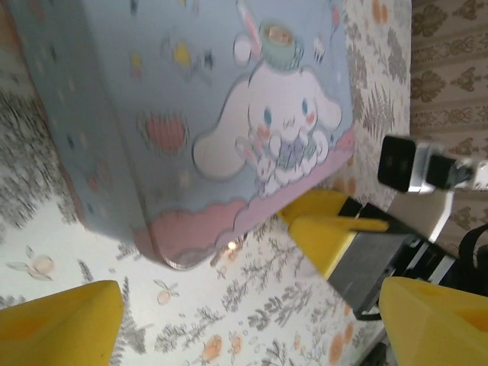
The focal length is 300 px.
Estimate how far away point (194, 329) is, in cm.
20.6
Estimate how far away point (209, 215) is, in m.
0.115
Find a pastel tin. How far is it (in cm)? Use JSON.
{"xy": [175, 91], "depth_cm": 10.2}
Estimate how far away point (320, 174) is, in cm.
18.1
